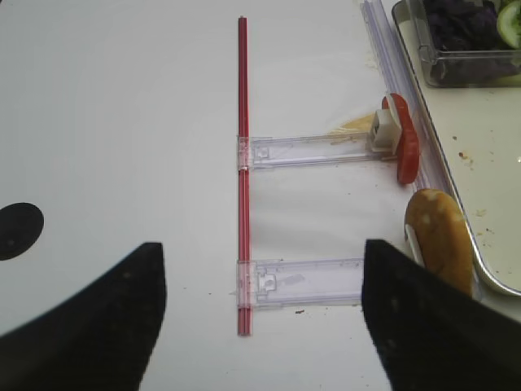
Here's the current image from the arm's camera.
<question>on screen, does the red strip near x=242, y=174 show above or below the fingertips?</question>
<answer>Above.</answer>
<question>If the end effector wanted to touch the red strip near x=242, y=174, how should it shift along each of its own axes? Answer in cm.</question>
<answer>left 1.7, down 7.3, forward 26.8</answer>
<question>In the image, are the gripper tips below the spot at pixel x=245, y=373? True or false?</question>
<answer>False.</answer>
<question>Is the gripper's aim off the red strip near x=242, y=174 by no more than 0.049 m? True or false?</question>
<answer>False.</answer>
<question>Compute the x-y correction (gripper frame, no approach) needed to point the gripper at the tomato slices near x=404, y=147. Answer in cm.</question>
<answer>right 13.0, down 3.6</answer>
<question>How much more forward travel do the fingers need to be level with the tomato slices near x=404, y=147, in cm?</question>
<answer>24.0</answer>
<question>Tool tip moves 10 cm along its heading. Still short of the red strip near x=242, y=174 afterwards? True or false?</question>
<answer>True.</answer>
